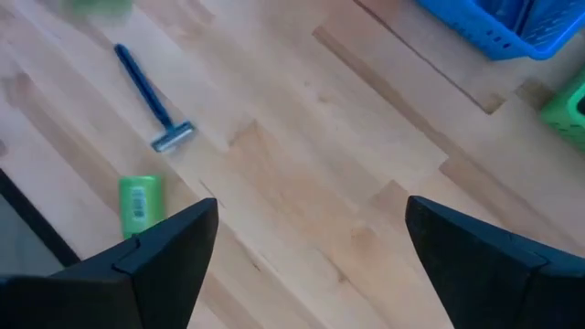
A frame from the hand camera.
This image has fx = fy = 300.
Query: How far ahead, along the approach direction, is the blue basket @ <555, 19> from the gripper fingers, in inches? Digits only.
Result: 4.9
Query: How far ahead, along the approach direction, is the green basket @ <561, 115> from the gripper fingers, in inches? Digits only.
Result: 3.8
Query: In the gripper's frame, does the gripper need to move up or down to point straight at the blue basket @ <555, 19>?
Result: up
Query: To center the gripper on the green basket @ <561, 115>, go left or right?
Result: right
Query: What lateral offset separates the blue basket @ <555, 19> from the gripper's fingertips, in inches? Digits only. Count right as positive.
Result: +6.5
